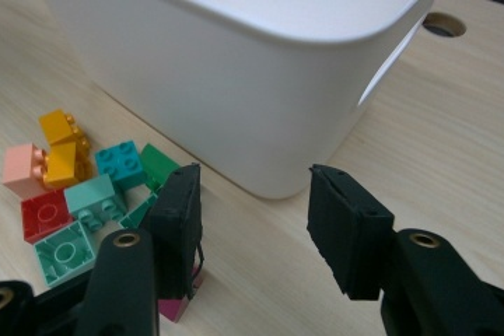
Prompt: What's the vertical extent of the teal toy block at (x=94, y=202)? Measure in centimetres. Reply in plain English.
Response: It's 3.2 centimeters tall.

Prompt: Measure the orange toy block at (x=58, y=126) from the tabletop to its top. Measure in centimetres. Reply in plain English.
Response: It's 3.2 centimeters tall.

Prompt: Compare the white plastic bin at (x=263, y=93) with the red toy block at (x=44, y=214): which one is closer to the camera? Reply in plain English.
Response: That's the white plastic bin.

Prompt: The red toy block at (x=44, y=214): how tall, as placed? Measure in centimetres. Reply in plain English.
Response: I'd say 2.2 centimeters.

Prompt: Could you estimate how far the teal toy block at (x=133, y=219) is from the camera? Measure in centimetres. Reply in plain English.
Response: The teal toy block at (x=133, y=219) sits about 20.9 centimeters away.

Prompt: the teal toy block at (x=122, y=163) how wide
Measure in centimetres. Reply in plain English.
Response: I'd estimate 2.7 centimeters.

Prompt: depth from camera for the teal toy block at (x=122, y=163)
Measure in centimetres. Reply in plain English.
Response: Approximately 23.1 centimeters.

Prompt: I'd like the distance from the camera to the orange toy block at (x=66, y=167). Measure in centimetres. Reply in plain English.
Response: About 21.5 centimeters.

